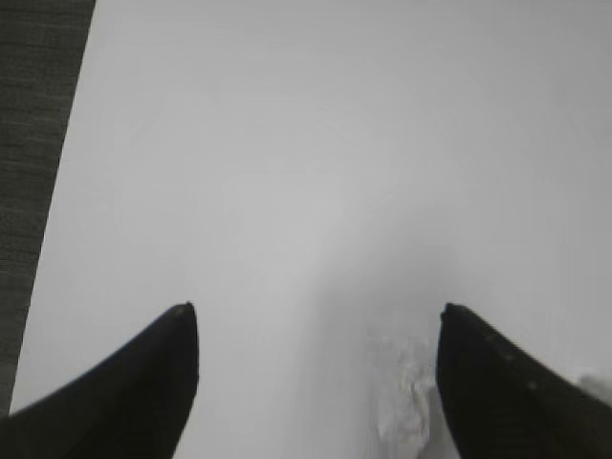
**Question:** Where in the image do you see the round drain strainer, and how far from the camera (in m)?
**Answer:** Not in view

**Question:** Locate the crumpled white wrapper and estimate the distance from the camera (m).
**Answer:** 402,392, 0.364m

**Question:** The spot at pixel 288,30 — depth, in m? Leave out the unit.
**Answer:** 0.440

